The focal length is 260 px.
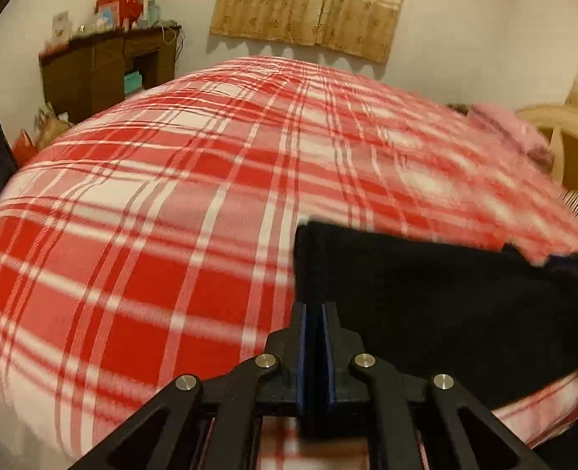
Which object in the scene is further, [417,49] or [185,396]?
[417,49]

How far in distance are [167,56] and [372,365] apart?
2.28 meters

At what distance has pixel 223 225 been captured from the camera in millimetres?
157

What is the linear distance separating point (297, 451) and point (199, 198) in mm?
157

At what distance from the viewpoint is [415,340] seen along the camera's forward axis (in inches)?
4.68

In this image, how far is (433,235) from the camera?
21.3 centimetres

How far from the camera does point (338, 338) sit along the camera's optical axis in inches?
3.32

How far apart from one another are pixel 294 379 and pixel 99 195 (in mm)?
171

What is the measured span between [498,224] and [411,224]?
0.18m

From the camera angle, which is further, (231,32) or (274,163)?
(231,32)

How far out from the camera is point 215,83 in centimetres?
38.7

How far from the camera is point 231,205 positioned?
169mm

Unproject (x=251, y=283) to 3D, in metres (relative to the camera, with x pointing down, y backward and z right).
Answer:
(0.026, -0.136, -0.020)

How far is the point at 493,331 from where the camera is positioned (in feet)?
0.43

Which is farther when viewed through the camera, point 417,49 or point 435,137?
point 417,49

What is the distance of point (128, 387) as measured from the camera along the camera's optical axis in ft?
0.27

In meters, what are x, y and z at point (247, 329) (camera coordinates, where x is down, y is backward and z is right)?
(0.045, -0.118, -0.021)

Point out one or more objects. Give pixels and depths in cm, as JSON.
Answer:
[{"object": "black fabric pants", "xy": [442, 310], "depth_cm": 13.6}]
